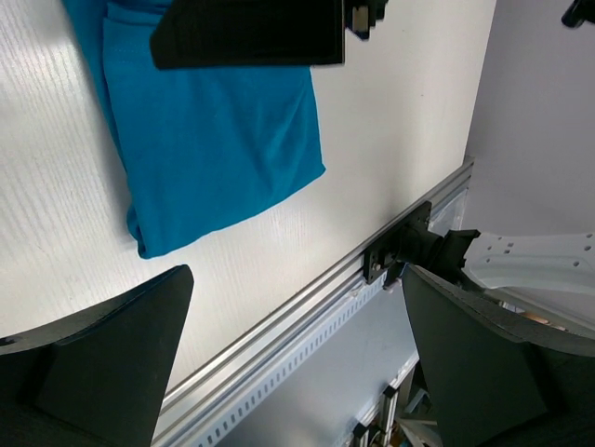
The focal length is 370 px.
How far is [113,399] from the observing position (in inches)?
3.51

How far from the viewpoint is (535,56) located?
0.617 m

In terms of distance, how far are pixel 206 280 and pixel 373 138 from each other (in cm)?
26.7

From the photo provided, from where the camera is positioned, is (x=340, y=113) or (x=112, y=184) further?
(x=340, y=113)

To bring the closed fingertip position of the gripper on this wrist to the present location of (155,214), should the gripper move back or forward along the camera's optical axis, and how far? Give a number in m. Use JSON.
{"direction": "forward", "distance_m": 0.091}

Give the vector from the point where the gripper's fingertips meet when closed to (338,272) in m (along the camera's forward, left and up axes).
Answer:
(0.360, -0.056, -0.043)

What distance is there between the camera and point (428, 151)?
591 millimetres

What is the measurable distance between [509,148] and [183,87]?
2.259 feet

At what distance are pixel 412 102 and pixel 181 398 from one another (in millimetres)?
457

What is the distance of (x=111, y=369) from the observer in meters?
0.087

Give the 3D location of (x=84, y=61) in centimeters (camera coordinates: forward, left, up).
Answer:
(20.3, 12.1, 9.4)

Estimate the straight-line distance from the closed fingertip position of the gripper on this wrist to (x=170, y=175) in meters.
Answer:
0.132

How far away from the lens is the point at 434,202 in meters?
0.689

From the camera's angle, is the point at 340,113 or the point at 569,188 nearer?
the point at 340,113

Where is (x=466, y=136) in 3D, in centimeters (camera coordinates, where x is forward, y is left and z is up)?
(70.2, -32.2, 18.0)

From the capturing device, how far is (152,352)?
0.364 ft

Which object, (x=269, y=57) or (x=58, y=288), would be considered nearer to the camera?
(x=269, y=57)

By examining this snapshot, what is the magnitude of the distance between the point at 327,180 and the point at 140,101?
235mm

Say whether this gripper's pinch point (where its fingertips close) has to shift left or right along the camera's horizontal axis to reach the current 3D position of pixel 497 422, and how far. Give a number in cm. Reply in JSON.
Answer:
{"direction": "right", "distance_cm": 4.5}

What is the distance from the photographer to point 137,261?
0.271 metres

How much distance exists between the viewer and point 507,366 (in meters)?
0.075

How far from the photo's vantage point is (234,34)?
0.473 feet

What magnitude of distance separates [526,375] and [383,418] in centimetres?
98.3

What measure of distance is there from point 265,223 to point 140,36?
0.196 metres

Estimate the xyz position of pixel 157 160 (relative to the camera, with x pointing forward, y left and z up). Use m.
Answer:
(0.231, 0.090, 0.044)

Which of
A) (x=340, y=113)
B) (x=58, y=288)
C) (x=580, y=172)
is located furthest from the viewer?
(x=580, y=172)

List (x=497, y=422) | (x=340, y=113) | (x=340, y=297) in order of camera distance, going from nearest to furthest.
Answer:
(x=497, y=422) → (x=340, y=113) → (x=340, y=297)
